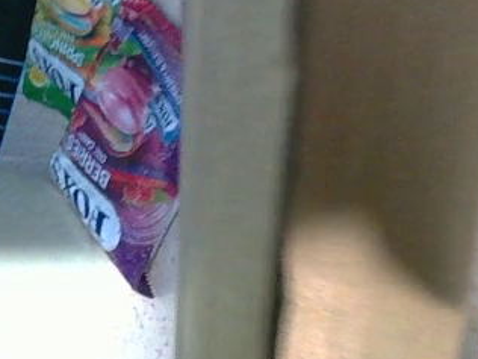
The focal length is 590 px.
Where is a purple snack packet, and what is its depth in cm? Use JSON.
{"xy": [115, 164], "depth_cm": 35.7}
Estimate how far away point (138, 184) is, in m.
0.346
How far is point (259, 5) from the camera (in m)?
0.081
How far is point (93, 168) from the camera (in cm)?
37.1
